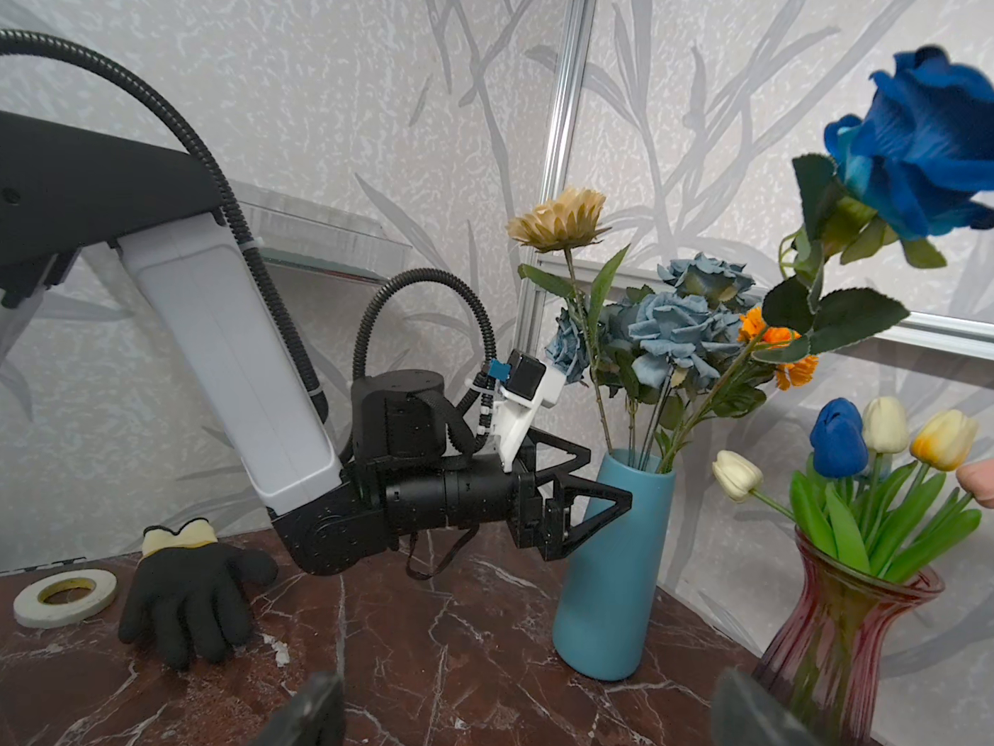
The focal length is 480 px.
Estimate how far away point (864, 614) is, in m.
0.357
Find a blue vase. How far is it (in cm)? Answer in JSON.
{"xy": [614, 565], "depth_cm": 47.4}
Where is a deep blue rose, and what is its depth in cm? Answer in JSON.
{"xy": [567, 352], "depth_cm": 41.6}
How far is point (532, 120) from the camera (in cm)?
80.0
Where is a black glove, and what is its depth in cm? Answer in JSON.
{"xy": [184, 598], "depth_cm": 46.5}
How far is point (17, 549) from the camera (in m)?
0.554
